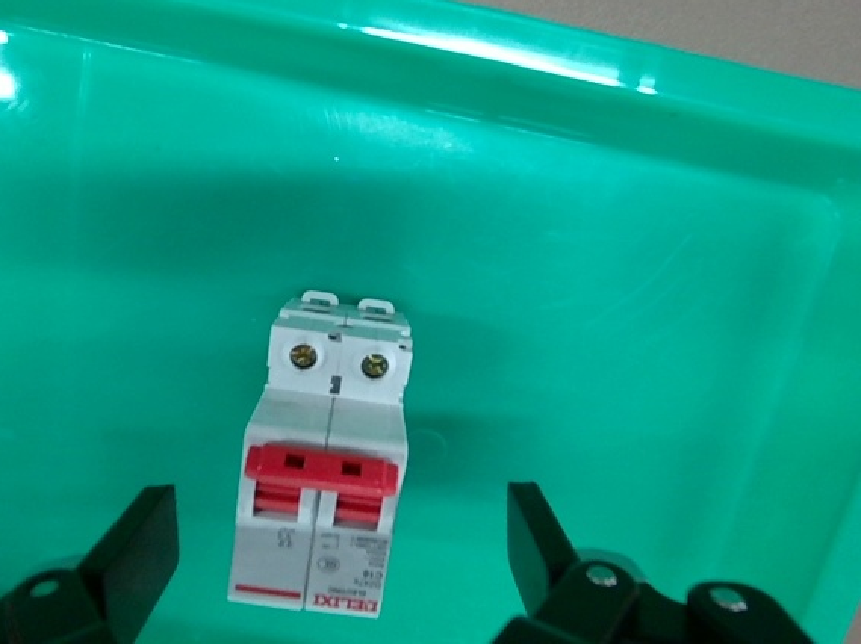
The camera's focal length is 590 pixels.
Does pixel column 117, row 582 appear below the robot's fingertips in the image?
yes
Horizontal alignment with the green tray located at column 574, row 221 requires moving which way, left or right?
right
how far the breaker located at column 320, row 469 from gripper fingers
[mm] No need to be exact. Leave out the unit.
48
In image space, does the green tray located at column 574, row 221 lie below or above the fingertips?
above
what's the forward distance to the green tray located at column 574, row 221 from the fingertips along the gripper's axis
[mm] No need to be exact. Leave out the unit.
26
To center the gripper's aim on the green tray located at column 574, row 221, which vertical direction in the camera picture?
up
